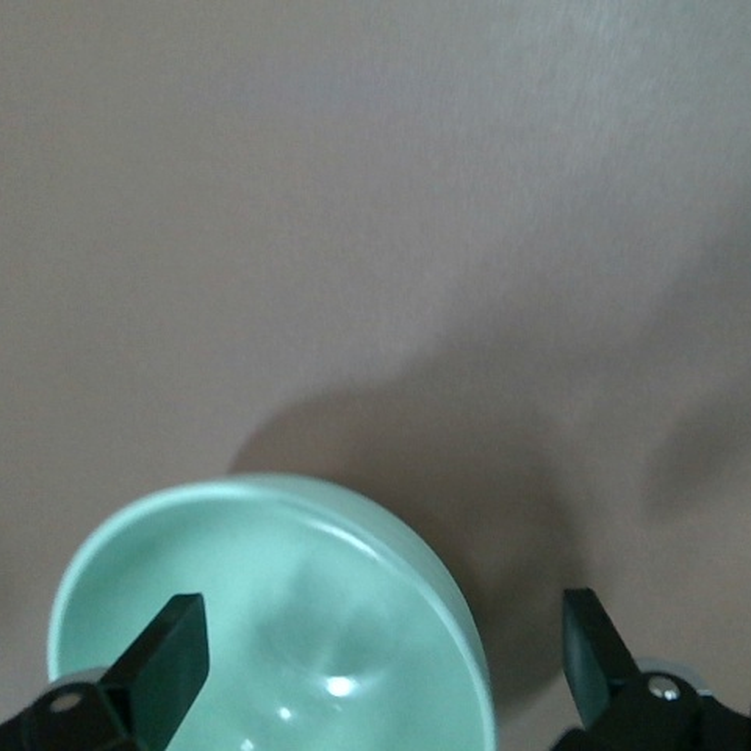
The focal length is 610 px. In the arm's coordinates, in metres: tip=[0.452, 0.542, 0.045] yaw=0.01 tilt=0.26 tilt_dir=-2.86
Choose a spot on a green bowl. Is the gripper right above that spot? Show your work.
Green bowl: pixel (276, 618)
Spot straight below the gripper: (424, 532)
Gap right in the picture ≈ -0.050 m
Gap up in the picture ≈ -0.031 m
Picture right, in the arm's axes = (cos(yaw), sin(yaw)) = (cos(0.01), sin(0.01)) = (1.000, 0.010)
Picture up, in the arm's axes = (-sin(yaw), cos(yaw)) = (-0.010, 1.000)
Move = gap right · picture right + gap up · picture up = -0.050 · (1.000, 0.010) + (-0.031) · (-0.010, 1.000) = (-0.050, -0.032) m
Goal = tip + move = (0.452, 0.542) + (-0.050, -0.032) = (0.402, 0.510) m
Length of the move = √((-0.050)² + (-0.032)²) = 0.059 m
Lined up (within 0.02 m)? 0.059 ≥ 0.02, so no
